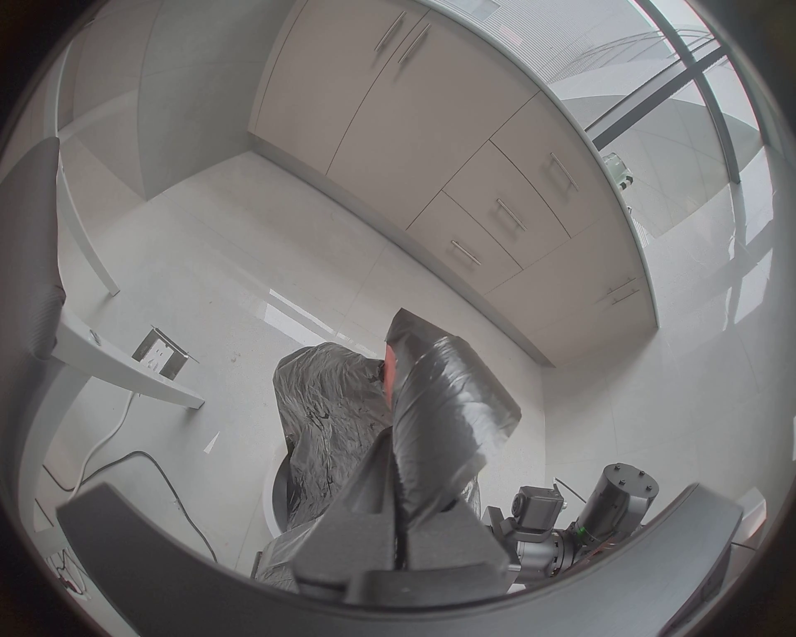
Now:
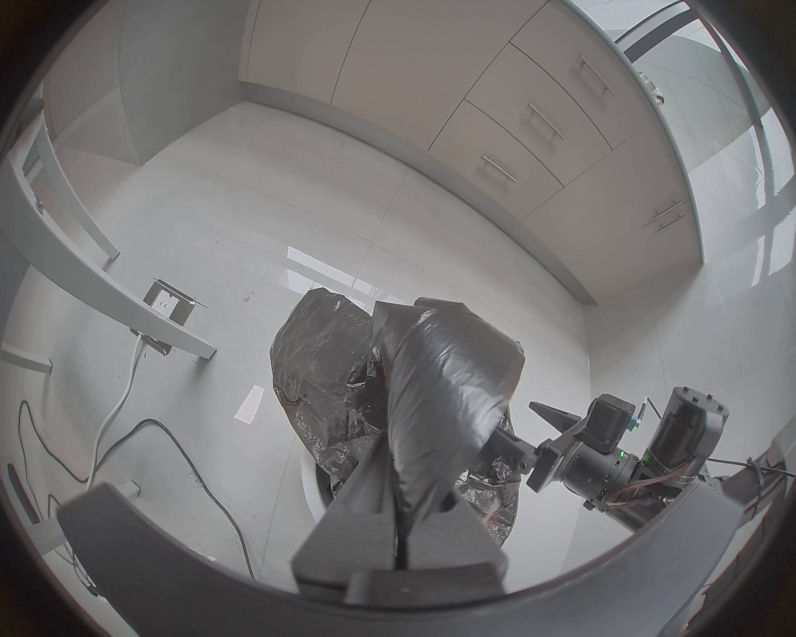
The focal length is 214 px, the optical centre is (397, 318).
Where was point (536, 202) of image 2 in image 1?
[497, 281]
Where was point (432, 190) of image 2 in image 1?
[406, 263]
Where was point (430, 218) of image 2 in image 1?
[400, 292]
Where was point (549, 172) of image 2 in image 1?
[510, 257]
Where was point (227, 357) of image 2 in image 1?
[213, 409]
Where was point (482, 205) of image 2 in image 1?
[450, 279]
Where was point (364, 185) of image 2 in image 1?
[345, 259]
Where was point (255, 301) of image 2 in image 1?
[240, 363]
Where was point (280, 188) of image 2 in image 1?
[271, 256]
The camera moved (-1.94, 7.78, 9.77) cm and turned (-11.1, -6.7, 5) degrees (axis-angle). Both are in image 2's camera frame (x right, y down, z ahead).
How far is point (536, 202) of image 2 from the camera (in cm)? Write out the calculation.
In image 1: (497, 281)
Lens distortion: too large to triangulate
Depth ≈ 65.1 cm
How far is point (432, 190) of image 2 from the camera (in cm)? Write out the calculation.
In image 1: (406, 263)
Lens distortion: too large to triangulate
Depth ≈ 73.9 cm
